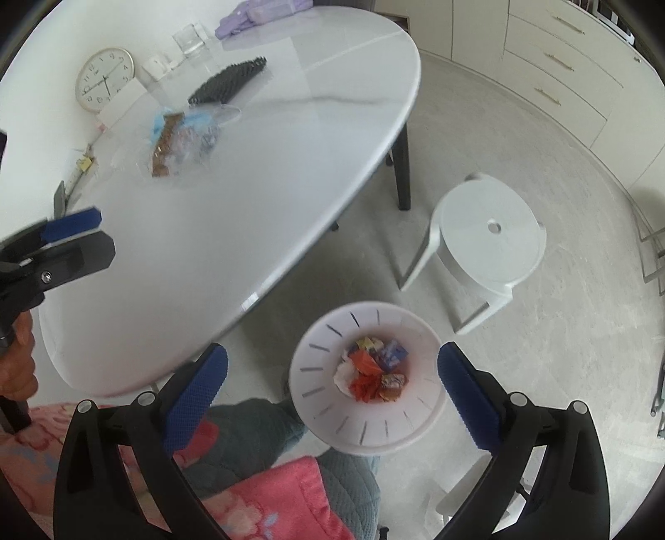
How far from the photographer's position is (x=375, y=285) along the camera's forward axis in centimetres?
94.2

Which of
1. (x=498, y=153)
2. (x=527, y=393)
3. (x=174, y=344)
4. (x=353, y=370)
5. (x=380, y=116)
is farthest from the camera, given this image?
(x=498, y=153)

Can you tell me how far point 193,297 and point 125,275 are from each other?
0.460 ft

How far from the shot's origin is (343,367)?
0.575 meters

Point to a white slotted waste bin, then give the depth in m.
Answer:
[328, 381], 0.515 m

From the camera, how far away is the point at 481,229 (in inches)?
19.33

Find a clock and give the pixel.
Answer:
[105, 77]

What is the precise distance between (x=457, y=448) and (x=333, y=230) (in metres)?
0.994

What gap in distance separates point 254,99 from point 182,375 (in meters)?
0.368

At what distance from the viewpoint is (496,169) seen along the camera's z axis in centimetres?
98.5

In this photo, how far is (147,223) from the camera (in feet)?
0.865

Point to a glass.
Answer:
(190, 39)

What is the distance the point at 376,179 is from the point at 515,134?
0.933m

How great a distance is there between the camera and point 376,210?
1.033 m

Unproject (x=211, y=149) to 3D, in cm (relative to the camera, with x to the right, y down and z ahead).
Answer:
(-15.5, -15.9, 27.6)

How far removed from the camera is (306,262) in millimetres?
1021

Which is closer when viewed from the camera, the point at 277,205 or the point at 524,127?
the point at 277,205

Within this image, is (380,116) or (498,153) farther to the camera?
(498,153)

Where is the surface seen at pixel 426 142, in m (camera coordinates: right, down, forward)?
(0.473, -0.657, 1.105)

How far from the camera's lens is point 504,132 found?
3.410 ft

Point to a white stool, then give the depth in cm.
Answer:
(491, 236), 48.0 cm
